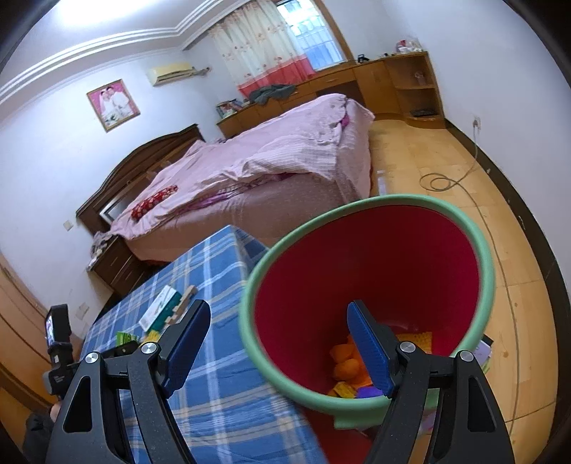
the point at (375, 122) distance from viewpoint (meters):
2.290
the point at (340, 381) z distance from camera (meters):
0.301
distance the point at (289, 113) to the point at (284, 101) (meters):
1.013
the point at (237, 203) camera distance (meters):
0.887
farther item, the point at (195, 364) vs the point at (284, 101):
point at (284, 101)
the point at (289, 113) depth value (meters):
1.875
